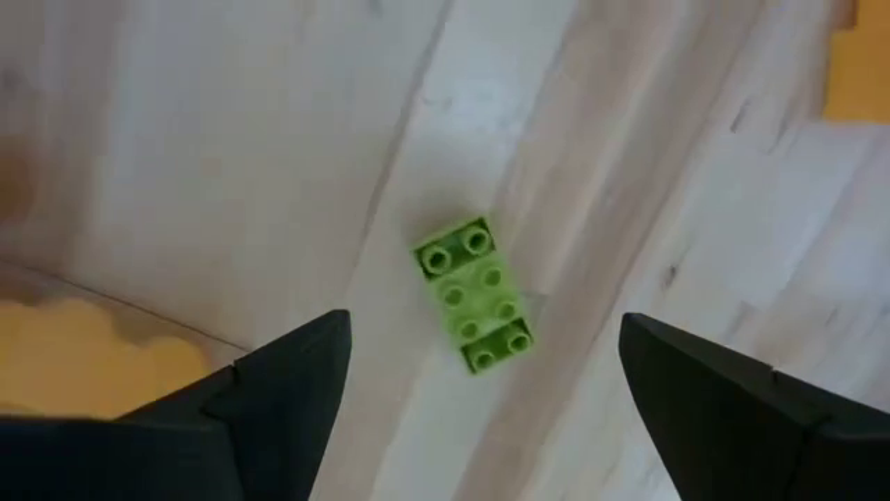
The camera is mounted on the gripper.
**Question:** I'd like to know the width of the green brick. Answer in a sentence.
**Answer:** Side to side, the width of the green brick is about 29 mm.

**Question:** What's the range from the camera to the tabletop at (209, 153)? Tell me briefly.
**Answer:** The tabletop is at a depth of 156 mm.

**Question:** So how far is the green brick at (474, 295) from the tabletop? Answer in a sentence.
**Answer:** The green brick and the tabletop sit about 108 mm from each other.

